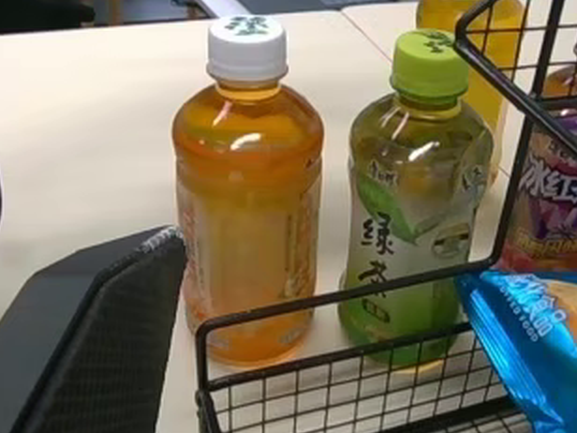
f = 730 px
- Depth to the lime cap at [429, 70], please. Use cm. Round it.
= 27
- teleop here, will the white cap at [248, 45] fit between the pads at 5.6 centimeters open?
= yes
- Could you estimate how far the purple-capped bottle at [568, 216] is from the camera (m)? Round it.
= 0.34
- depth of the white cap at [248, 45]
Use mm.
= 264
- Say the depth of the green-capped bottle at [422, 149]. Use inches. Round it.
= 11
